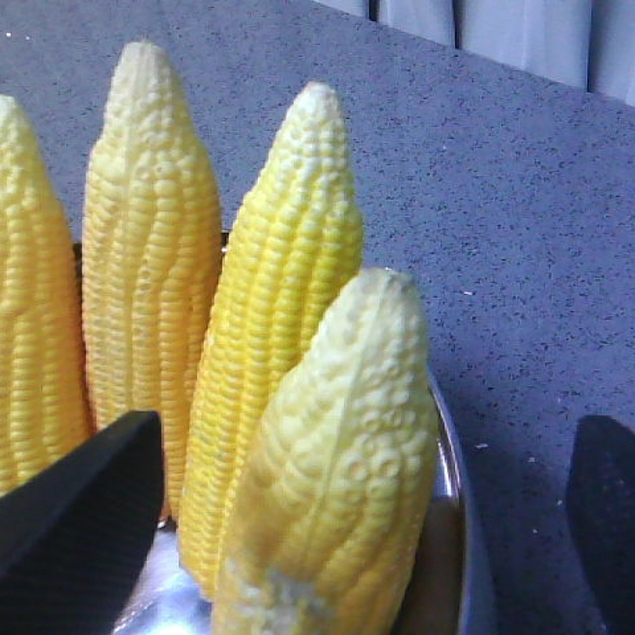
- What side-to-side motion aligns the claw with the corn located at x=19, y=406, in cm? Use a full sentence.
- The side-to-side move that centers the gripper on the corn located at x=19, y=406 is 11.8cm to the left.
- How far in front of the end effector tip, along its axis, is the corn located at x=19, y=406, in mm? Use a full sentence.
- The fingertips would draw even with the corn located at x=19, y=406 after a forward move of 93mm.
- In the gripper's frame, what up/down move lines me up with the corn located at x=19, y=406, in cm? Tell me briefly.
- Move the gripper 4.2cm down.
